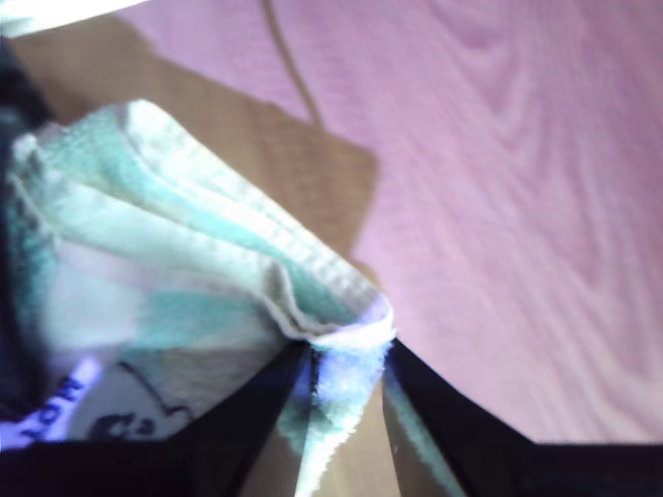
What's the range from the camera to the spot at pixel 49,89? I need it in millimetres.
It's 153 millimetres away.

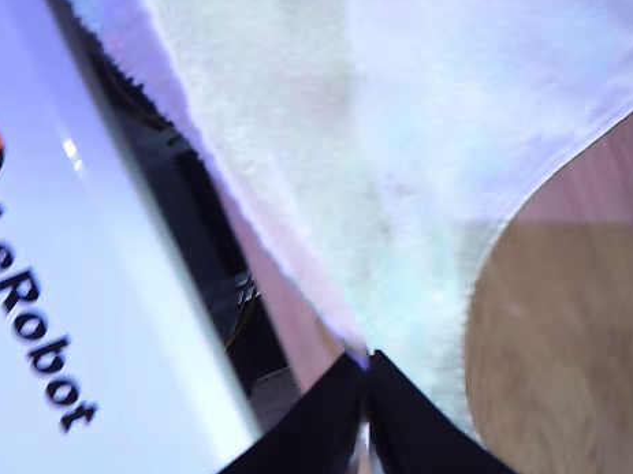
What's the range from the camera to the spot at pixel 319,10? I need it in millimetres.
It's 266 millimetres away.

